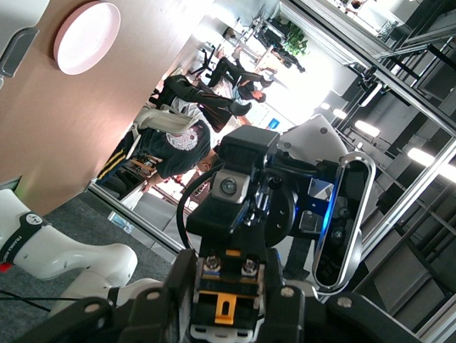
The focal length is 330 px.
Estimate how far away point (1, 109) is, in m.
0.649
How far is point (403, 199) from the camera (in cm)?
141.9
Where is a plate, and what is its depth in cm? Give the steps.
Pixel: (87, 35)
Endpoints: (57, 65), (115, 6)
Apparent size = √((115 − 57)² + (65 − 6)²) = 83 px
Actual size ≈ 18.6 cm
Distance = focal length × actual size / apparent size = 330 × 18.6 / 83 = 74.0 cm
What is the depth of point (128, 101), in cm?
126.0
